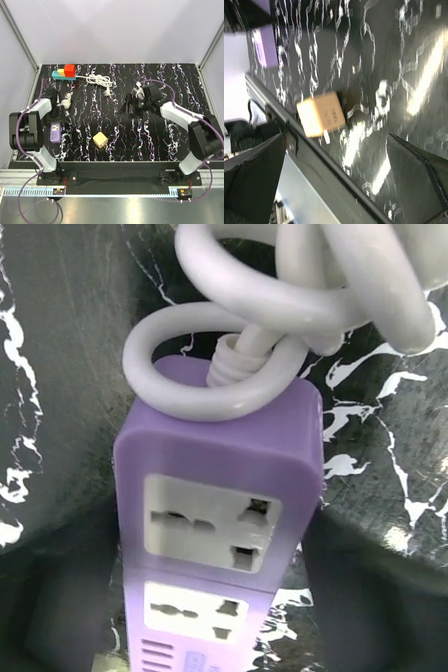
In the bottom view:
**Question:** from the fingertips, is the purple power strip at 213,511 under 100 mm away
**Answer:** Yes

